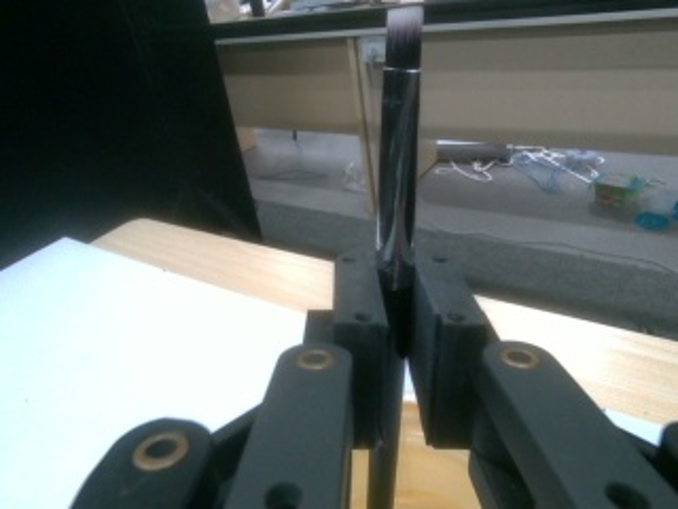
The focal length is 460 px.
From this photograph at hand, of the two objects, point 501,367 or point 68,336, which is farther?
point 68,336

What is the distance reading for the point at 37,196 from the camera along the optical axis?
1.213 metres

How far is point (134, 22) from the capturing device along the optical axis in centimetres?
128.1

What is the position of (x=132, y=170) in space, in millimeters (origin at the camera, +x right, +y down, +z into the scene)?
(-643, -261, 1439)

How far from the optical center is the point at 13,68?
3.722ft

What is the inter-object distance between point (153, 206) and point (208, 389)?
1.320 metres

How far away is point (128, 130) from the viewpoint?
1.404m

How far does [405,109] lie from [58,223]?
141.7 cm

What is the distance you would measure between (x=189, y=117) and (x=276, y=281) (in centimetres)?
107.8

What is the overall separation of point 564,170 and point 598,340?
183.6cm

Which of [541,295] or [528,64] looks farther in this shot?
[541,295]

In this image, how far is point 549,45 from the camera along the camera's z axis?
4.225ft

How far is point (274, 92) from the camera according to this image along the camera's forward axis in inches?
70.52

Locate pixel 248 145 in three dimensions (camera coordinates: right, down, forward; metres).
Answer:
(-0.520, -0.631, 2.669)

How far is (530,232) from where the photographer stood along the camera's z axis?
160.5cm

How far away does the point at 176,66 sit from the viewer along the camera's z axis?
4.234ft

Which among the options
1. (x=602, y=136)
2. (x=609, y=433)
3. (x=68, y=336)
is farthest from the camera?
(x=602, y=136)
